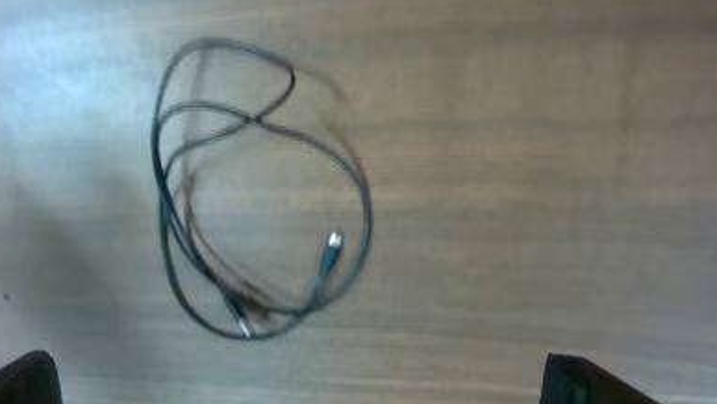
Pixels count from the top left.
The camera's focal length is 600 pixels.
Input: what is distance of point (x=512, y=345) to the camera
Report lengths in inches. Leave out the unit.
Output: 15.9
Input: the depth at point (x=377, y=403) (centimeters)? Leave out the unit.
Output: 42.1
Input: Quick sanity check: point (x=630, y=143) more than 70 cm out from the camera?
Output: No.
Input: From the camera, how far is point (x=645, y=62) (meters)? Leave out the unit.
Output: 0.374
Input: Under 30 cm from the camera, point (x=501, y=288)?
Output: No.
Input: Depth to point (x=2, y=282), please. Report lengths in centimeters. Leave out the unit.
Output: 46.0
